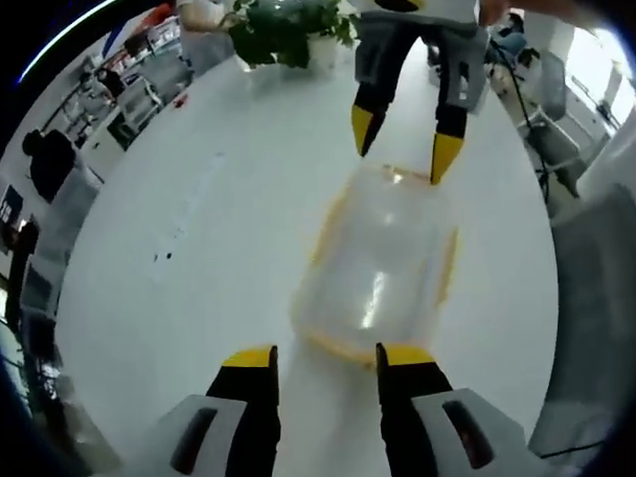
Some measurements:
Q1. how far is the point at (459, 73) from the white round table seen at (198, 220) in real life
Use metres.
A1. The distance is about 0.359 m.

Q2. Depth order question: does the white round table seen at (198, 220) come after the point at (459, 73) going away from the camera?
A2. Yes

Q3. How far is the point at (457, 227) located from the point at (273, 186)? Use metres.
A3. My estimate is 0.257 m.

Q4. Tell me how far into the scene the point at (363, 139) sits, measured from the camera. Use metres.
A4. 0.175 m.

Q5. Verify: the point at (309, 95) has smaller depth from the camera than the point at (173, 101).
A5. Yes

Q6. Range to the point at (297, 319)? Use metres.
A6. The depth is 0.225 m.

Q7. Distance between the point at (173, 101) and the point at (309, 95) please
Use metres.
A7. Looks like 0.691 m.

